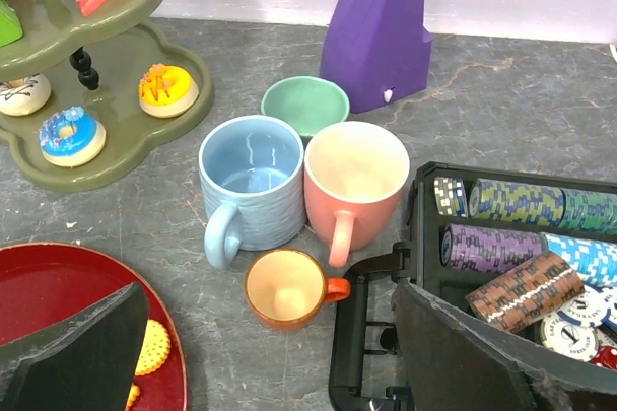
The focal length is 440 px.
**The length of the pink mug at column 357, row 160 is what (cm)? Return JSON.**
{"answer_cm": 10.6}

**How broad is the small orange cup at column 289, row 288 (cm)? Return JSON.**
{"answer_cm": 6.5}

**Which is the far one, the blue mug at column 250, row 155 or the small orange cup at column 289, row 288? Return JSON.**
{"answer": "blue mug"}

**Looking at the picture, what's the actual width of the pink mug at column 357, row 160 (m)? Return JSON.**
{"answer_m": 0.075}

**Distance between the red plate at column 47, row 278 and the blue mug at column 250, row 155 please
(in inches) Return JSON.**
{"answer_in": 8.9}

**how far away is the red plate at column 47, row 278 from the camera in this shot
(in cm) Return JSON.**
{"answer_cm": 41.6}

